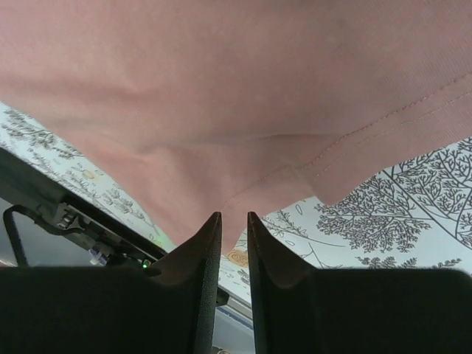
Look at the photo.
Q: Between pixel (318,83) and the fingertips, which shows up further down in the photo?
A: the fingertips
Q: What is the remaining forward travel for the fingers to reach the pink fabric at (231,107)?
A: 2.8 cm
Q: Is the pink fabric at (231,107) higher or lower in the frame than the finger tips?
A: higher
